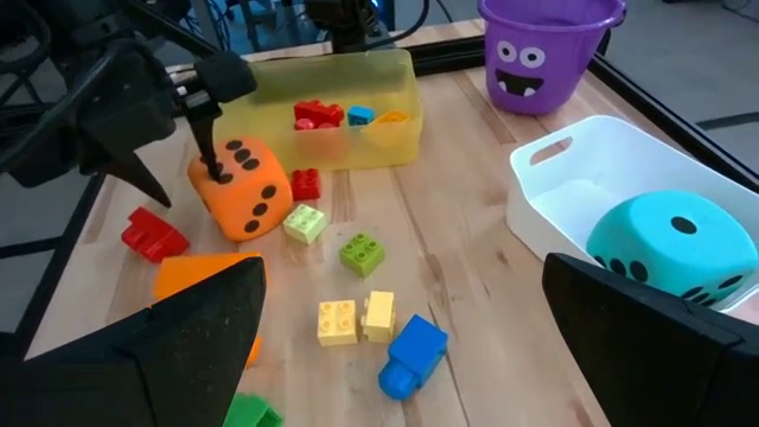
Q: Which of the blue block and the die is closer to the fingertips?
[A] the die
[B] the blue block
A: [B] the blue block
